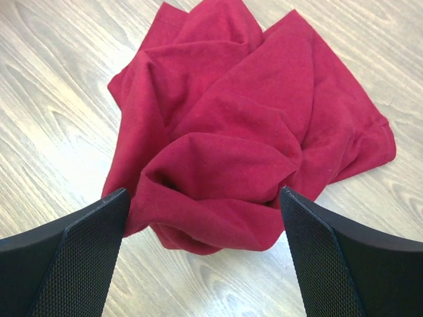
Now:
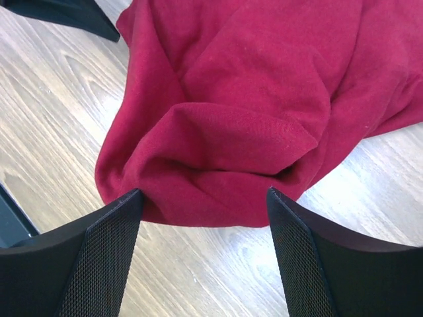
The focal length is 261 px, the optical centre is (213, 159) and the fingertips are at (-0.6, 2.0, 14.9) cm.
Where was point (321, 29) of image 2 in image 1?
[285, 96]
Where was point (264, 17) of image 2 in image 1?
[239, 86]
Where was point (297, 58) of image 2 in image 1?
[270, 115]
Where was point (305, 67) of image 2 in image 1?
[277, 121]
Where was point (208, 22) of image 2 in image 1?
[193, 88]
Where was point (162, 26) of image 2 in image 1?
[157, 87]
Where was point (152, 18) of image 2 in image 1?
[151, 79]
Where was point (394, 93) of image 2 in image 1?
[347, 145]
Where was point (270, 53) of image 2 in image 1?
[248, 111]
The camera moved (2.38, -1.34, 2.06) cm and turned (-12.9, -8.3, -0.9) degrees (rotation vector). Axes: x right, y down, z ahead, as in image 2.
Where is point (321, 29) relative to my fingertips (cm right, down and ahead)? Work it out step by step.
In image 1: (285, 96)
Lens distortion: small
Without the rotation = (285, 96) rotated by (12.9, 8.3, 0.9) degrees = (338, 25)
Parallax in x = 338 − 321 = 17 px
Pixels from centre = 338 − 213 = 125 px
Depth = (focal length × move right − pixels from centre × move ahead) ÷ parallax = (261 × 2.38 − 125 × 2.06) ÷ 17 = (621.18 − 257.5) ÷ 17 = 363.68 ÷ 17 = 21.4 cm
Right of the camera ≈ 9.0 cm
Down from the camera ≈ -10.9 cm
From the fingertips = (right, down, depth) − fingertips = (9.0, -10.9, 21.4) − (-0.6, 2.0, 14.9) = (9.6, -12.9, 6.5) cm
Would closing now pinch that exact spot? no
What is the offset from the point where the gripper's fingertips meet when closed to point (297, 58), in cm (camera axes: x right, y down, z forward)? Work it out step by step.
In image 1: (270, 115)
Lens distortion: small
Without the rotation = (270, 115) rotated by (12.9, 8.3, 0.9) degrees = (318, 49)
Parallax in x = 318 − 297 = 21 px
Pixels from centre = 318 − 213 = 105 px
Depth = (focal length × move right − pixels from centre × move ahead) ÷ parallax = (261 × 2.38 − 105 × 2.06) ÷ 21 = (621.18 − 216.3) ÷ 21 = 404.88 ÷ 21 = 19.3 cm
Right of the camera ≈ 6.3 cm
Down from the camera ≈ -7.6 cm
From the fingertips = (right, down, depth) − fingertips = (6.3, -7.6, 19.3) − (-0.6, 2.0, 14.9) = (6.9, -9.6, 4.4) cm
Would closing now pinch that exact spot? no
